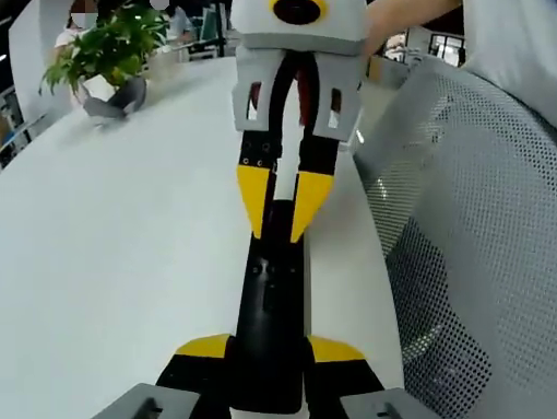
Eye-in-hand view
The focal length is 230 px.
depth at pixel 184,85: 59.3 centimetres.
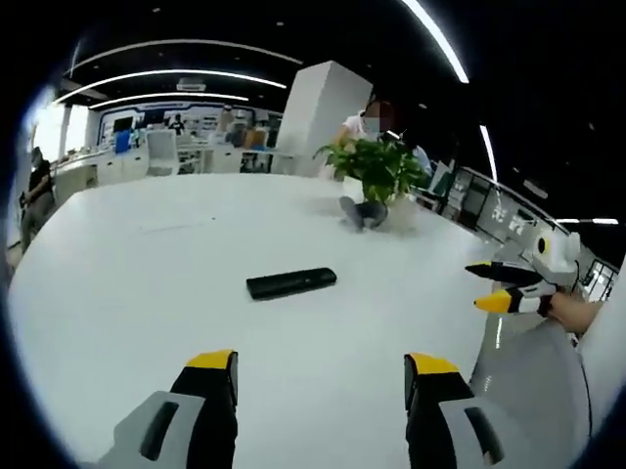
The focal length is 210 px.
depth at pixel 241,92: 407.2 centimetres.
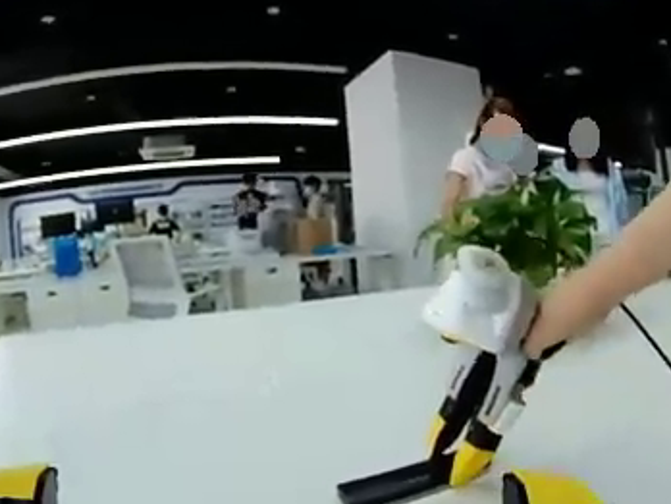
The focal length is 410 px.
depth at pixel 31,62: 241.0 centimetres.
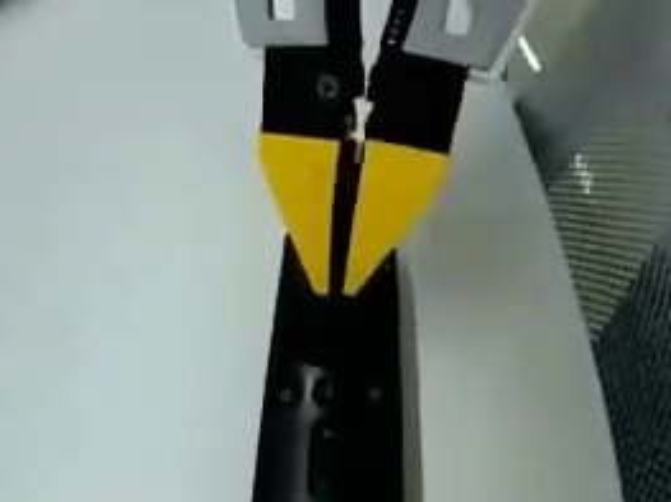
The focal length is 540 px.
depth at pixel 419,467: 13.6 centimetres.
